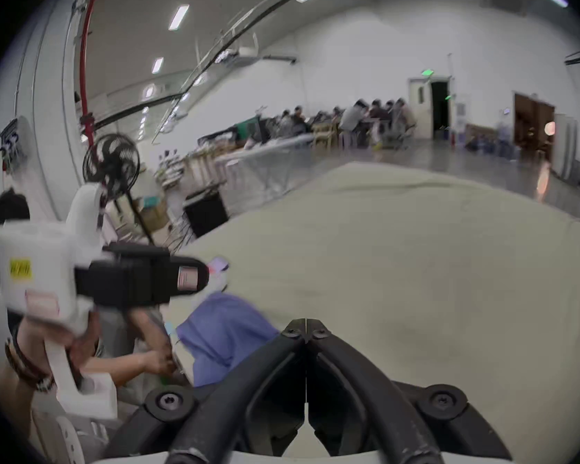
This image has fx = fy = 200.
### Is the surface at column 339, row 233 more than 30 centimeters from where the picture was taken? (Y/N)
Y.

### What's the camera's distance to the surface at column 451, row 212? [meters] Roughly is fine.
0.58 meters.

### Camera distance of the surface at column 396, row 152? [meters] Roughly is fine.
3.69 meters.

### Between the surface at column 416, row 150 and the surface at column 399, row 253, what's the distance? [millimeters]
4669 millimeters.

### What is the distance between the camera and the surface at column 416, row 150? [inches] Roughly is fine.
148 inches.

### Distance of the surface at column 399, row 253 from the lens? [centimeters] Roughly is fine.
49 centimeters.

